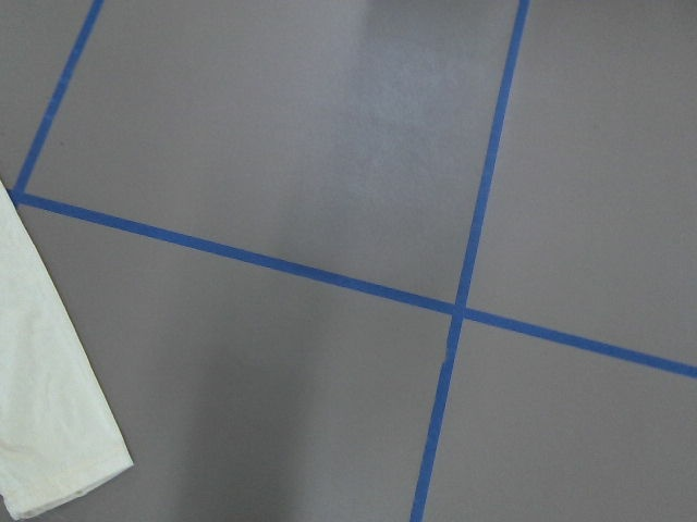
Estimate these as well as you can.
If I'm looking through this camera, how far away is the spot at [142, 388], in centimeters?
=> Its depth is about 41.3 cm.
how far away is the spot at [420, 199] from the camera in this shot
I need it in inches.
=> Roughly 17.9 in.
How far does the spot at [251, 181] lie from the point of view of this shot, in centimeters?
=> Estimated at 45.2 cm.
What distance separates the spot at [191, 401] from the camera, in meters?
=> Around 0.413 m.
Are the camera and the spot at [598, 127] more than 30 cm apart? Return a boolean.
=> True
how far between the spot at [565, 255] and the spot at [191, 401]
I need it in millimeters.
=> Around 348 mm, point to point.
